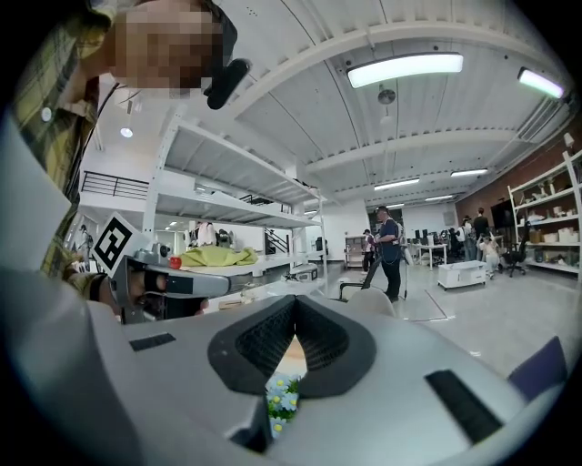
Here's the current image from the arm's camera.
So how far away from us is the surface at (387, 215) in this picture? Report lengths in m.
2.26 m
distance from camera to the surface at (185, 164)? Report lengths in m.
0.95 m
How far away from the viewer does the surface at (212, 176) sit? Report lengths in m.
1.23 m
